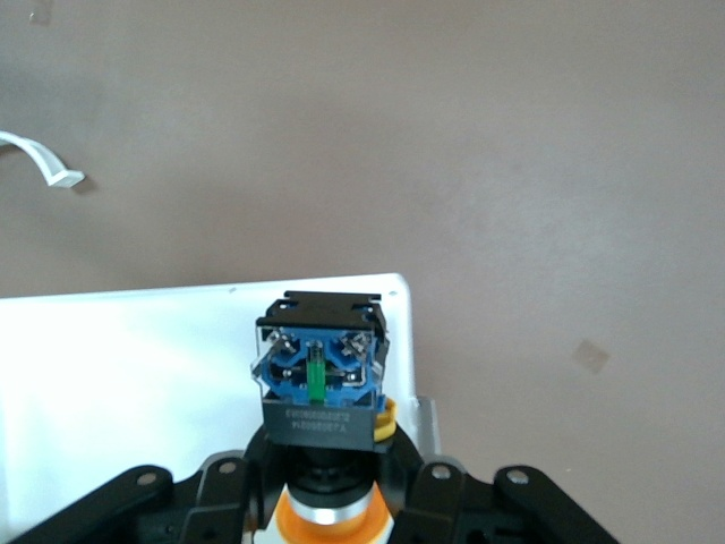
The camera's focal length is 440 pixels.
What's the depth of the button in this frame?
(A) 12.0 centimeters (B) 5.5 centimeters (C) 26.0 centimeters (D) 2.6 centimeters
Answer:
A
the button how wide
(A) 3.7 centimeters (B) 2.1 centimeters
Answer:
A
